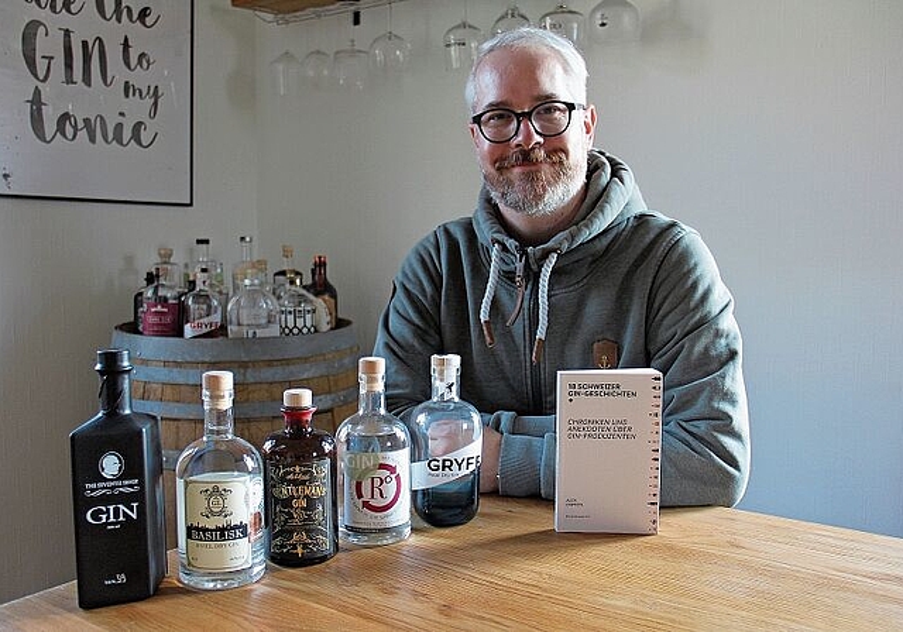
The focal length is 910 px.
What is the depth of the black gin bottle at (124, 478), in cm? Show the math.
Endpoints: (110, 349), (123, 602)
Actual size ≈ 22.1 cm
Size in pixels = √((123 − 110)² + (602 − 349)²) = 253 px
Depth = focal length × actual size / size in pixels = 910 × 22.1 / 253 = 79.5 cm
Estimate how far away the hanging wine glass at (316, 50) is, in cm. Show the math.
Endpoints: (315, 20), (315, 90)
Actual size ≈ 17.7 cm
Size in pixels = 90 − 20 = 70 px
Depth = focal length × actual size / size in pixels = 910 × 17.7 / 70 = 230.1 cm
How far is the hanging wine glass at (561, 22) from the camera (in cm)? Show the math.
Endpoints: (540, 16), (582, 38)
Actual size ≈ 10.0 cm
Size in pixels = √((582 − 540)² + (38 − 16)²) = 47 px
Depth = focal length × actual size / size in pixels = 910 × 10.0 / 47 = 193.6 cm
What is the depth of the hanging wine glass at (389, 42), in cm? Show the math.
Endpoints: (389, 2), (394, 75)
Actual size ≈ 17.6 cm
Size in pixels = √((394 − 389)² + (75 − 2)²) = 73 px
Depth = focal length × actual size / size in pixels = 910 × 17.6 / 73 = 219.4 cm
